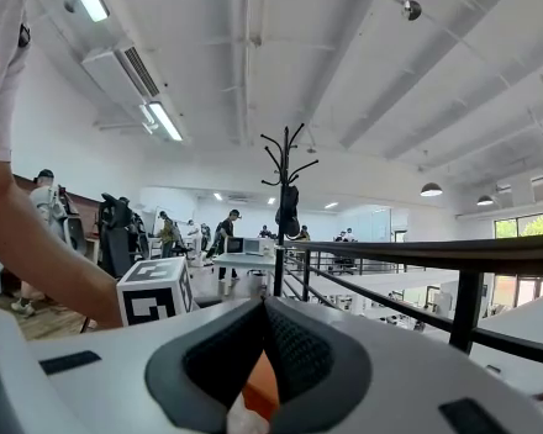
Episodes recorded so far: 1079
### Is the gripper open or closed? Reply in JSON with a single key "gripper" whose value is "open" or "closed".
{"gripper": "closed"}

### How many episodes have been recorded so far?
So far, 1079 episodes have been recorded.

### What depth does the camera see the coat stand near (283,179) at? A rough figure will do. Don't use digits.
four feet

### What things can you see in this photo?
I can see a gripper, a person's arm, a black and white patterned cube, a coat stand, a railing, several people, tables and ceiling lights.

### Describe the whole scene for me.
This is a large, bright indoor space with white walls and a white ceiling, seen from just behind a dark gripper. A person's bare arm and a black and white patterned cube are on the left, and a dark railing runs along the right. Several people, some wearing caps, are standing further back near tables and equipment, with a black coat stand in the middle.

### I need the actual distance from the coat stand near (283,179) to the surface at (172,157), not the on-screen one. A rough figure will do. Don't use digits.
seventeen feet

